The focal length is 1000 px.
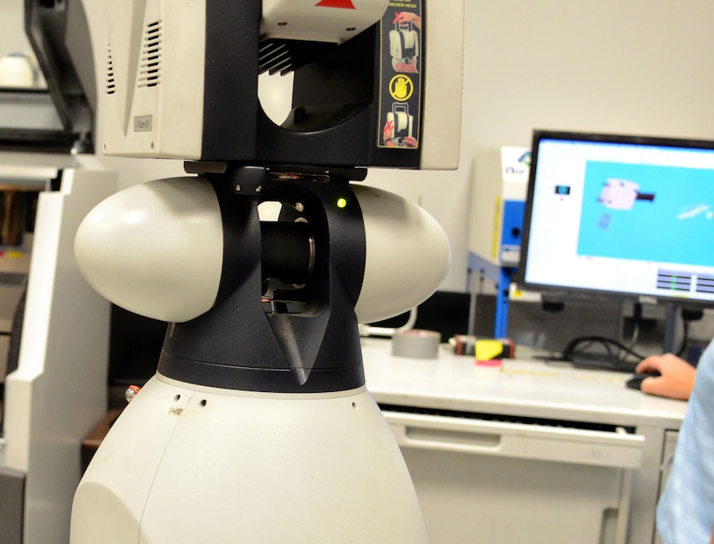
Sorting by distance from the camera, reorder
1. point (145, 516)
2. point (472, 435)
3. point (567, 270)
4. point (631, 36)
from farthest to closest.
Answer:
1. point (631, 36)
2. point (567, 270)
3. point (472, 435)
4. point (145, 516)

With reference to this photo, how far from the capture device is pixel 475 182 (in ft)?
9.21

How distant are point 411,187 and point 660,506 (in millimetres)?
1462

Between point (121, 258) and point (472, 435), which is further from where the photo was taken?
point (472, 435)

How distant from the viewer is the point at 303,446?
2.78 ft

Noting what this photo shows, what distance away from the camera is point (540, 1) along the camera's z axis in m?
2.84

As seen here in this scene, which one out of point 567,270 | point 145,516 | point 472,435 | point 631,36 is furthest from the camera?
point 631,36

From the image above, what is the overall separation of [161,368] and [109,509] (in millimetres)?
141

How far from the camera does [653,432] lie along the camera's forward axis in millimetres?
1849

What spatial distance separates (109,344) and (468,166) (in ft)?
3.66

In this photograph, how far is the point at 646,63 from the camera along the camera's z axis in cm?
286

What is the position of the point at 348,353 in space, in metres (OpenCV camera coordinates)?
(-0.01, 0.07, 0.92)

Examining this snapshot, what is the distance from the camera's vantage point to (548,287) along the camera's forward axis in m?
2.35

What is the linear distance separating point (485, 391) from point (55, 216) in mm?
923

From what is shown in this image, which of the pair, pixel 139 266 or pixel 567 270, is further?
pixel 567 270

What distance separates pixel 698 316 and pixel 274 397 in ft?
6.42

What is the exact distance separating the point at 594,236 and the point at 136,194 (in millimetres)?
1636

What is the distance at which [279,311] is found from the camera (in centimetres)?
91

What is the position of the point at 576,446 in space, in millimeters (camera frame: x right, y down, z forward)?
(351, 291, 1743)

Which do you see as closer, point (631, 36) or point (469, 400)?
point (469, 400)

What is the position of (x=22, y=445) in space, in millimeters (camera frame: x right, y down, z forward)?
(-664, 348, 1912)

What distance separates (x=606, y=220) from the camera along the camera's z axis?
7.67 ft

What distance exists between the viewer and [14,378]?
192 cm
